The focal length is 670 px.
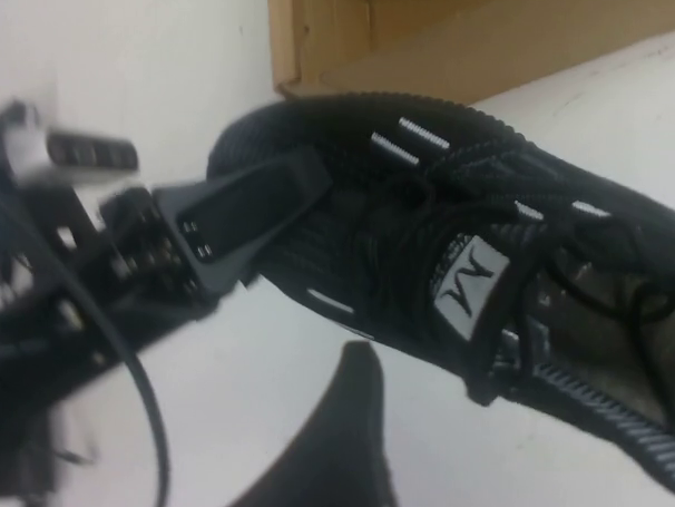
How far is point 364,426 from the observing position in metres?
0.090

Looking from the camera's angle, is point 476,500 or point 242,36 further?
point 242,36

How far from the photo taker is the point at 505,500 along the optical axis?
461mm

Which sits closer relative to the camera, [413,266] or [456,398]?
[413,266]

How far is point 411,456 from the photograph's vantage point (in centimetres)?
50.8

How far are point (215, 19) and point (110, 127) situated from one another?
0.637 ft

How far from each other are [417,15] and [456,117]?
314mm

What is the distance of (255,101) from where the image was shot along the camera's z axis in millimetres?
663

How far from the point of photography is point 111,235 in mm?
285

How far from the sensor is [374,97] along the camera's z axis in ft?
0.968

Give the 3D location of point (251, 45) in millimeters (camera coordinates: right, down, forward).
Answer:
(-87, -209, 677)

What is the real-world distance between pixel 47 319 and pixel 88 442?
507 mm

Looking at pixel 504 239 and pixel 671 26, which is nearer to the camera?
pixel 504 239

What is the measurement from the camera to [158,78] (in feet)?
2.499

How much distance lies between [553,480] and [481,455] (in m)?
0.051

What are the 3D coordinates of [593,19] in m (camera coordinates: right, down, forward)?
(0.152, -0.140, 0.408)

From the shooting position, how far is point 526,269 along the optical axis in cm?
18.8
